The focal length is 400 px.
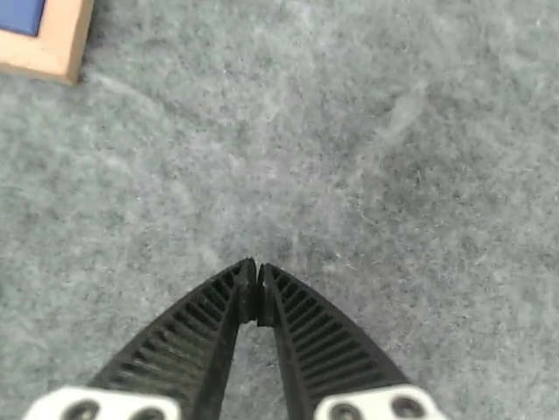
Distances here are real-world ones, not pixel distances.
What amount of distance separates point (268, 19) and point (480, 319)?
130mm

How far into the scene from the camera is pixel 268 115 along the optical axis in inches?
5.25

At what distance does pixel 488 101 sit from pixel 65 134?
147mm

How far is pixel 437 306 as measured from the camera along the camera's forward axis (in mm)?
144

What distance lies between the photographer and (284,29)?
0.442ft

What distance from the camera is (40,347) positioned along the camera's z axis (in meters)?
0.12

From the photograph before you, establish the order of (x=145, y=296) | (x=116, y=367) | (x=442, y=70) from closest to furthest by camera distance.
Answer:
(x=116, y=367), (x=145, y=296), (x=442, y=70)

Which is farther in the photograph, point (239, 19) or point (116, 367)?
point (239, 19)

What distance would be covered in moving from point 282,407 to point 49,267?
85mm

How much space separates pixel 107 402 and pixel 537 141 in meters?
0.16

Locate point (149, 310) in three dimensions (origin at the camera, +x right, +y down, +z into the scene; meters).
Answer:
(-0.040, 0.031, 0.125)

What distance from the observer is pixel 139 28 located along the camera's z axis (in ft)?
0.41

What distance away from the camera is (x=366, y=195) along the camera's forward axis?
14.0cm

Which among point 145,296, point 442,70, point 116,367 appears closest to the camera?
point 116,367

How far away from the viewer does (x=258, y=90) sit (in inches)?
5.23

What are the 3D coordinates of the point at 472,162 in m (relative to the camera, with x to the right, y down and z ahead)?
(0.071, -0.018, 0.148)

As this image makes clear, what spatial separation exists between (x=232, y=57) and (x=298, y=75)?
0.02 meters

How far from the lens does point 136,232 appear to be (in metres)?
0.12

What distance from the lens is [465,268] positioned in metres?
0.15

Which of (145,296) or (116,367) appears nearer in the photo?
(116,367)

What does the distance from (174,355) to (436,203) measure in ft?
0.34

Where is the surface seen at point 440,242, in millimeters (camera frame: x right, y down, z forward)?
(58, 12, 145)
